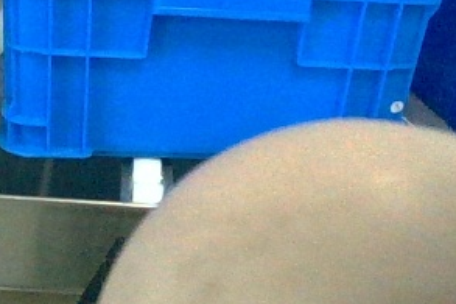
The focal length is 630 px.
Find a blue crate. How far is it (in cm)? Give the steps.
Location: (179, 27)
Edges: (5, 21), (427, 21)
Apparent size = 427 - 5 = 422 px
Physical size ≈ 30.0 cm
Depth = focal length × physical size / apparent size = 630 × 30.0 / 422 = 44.8 cm
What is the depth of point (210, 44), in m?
0.444
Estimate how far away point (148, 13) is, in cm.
43.0
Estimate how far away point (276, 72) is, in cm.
45.5
